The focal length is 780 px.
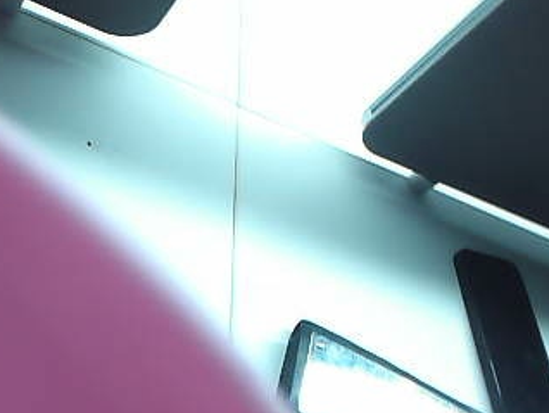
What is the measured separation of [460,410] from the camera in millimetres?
610

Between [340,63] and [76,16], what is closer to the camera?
[76,16]

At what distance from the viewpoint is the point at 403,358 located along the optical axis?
643 mm

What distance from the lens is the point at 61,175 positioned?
0.528 m

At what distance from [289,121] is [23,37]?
24.6cm

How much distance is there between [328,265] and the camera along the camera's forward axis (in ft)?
2.128

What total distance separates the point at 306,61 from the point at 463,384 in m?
0.341

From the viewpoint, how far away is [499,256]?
796 millimetres

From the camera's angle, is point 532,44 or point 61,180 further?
point 532,44

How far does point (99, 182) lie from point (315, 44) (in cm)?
33.7

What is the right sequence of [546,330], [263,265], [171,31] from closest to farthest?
[263,265]
[171,31]
[546,330]

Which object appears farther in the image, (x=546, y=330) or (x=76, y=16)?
(x=546, y=330)

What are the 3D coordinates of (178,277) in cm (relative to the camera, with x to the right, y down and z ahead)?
(-6.5, 4.8, 53.0)

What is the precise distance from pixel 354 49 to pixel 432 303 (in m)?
0.300

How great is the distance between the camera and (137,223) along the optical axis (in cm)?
55.6

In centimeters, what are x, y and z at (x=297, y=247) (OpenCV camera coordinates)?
(1.9, 3.4, 63.8)

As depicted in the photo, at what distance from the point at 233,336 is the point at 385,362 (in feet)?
0.397

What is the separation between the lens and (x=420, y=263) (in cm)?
71.9

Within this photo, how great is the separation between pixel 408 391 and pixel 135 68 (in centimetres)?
33.2

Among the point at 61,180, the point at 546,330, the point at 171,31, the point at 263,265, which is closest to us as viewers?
the point at 61,180

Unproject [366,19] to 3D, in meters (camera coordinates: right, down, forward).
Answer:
(0.106, -0.214, 0.895)

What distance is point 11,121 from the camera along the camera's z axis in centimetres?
52.1

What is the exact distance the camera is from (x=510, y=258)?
2.641 feet
